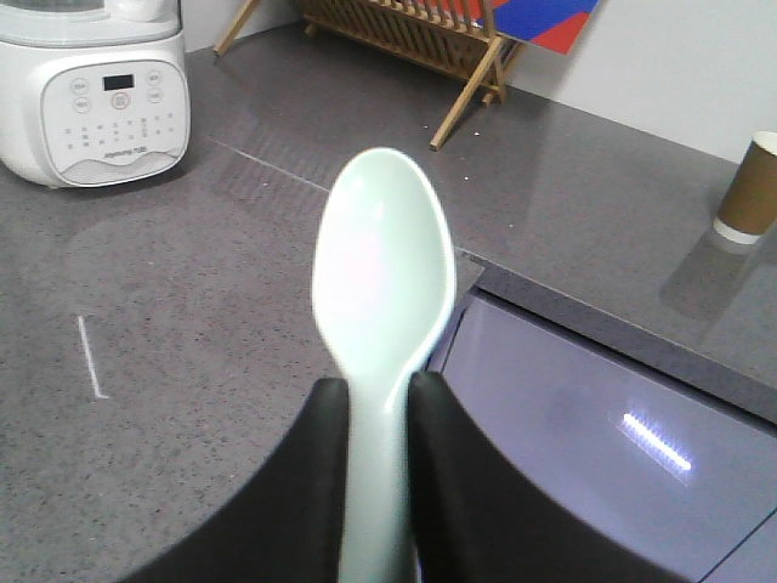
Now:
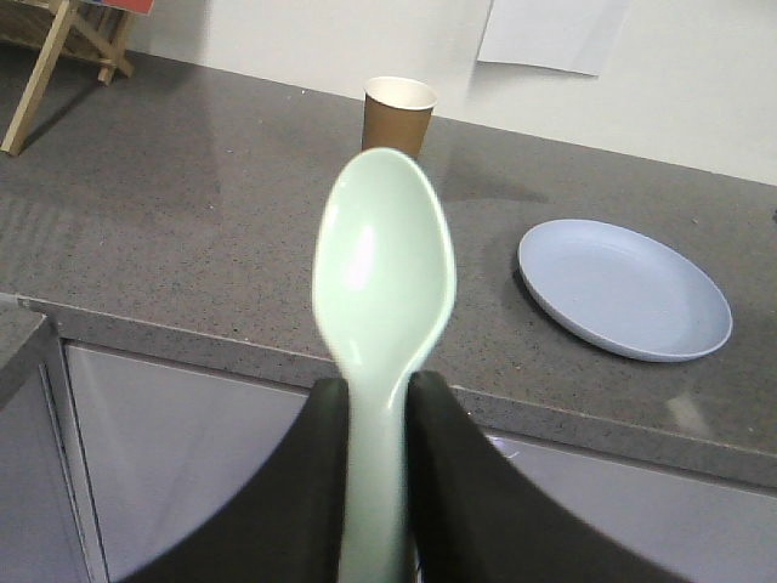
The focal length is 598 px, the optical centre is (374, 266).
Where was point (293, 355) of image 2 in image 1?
[677, 346]
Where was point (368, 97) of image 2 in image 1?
[755, 146]
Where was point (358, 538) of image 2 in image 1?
moved
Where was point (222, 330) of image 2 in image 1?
[617, 312]
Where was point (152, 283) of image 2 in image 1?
[554, 263]
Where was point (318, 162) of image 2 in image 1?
[670, 197]
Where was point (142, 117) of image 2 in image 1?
[518, 136]
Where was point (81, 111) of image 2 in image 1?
[473, 124]
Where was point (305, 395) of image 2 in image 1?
[669, 385]
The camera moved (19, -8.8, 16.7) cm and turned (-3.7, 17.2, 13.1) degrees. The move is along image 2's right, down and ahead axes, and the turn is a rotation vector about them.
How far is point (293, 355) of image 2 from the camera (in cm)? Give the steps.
Match in image 1: (677, 346)
Lens distortion: small
Corrected for the turn = (677, 346) rotated by (3.7, -17.2, -13.1) degrees = (481, 257)
Shift in x = 481 − 293 = 188 px
Pixels from centre = 481 − 374 = 107 px
Depth = (focal length × move right − pixels from centre × move ahead) ÷ shift = (598 × 19 − 107 × 16.7) ÷ 188 = (11362 − 1786.9) ÷ 188 = 9575.1 ÷ 188 = 50.9 cm
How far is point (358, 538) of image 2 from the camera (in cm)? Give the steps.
Match in image 1: it moved, so can't triangulate
Depth by eye ≈ 10.5 cm
